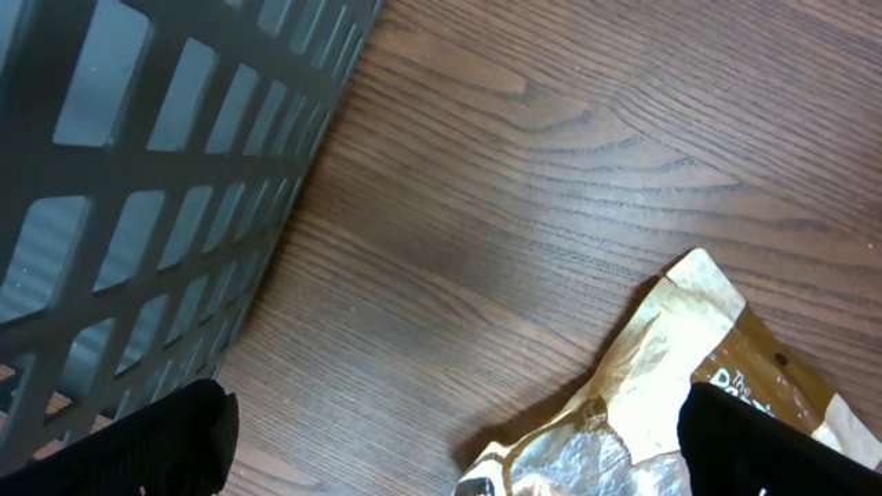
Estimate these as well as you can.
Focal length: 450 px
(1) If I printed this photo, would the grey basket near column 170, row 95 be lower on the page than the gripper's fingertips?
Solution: no
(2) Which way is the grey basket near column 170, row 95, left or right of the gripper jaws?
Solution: left
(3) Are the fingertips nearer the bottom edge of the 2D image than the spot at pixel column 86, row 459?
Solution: no
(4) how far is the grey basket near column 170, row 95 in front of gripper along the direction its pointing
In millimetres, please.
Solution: 29mm
